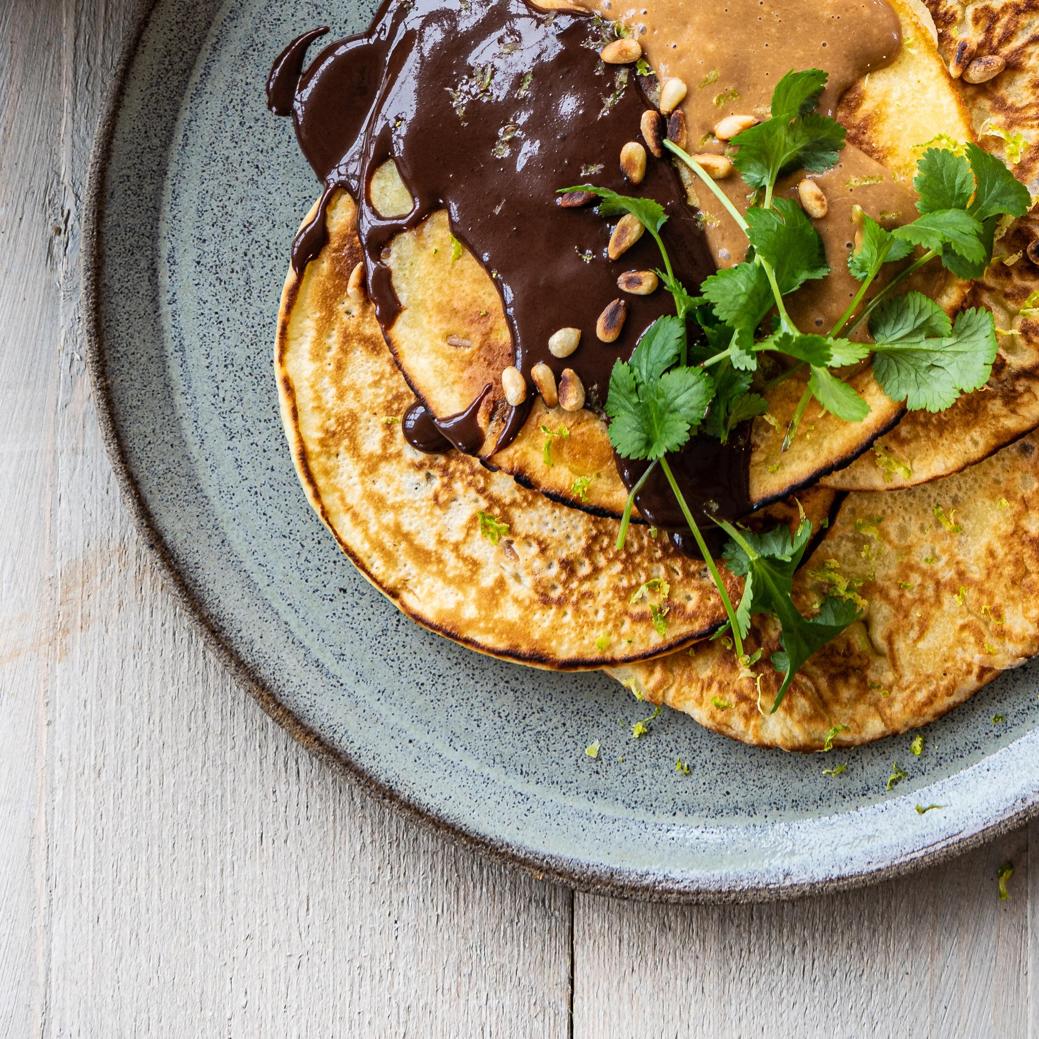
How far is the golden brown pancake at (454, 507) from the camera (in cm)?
105.6
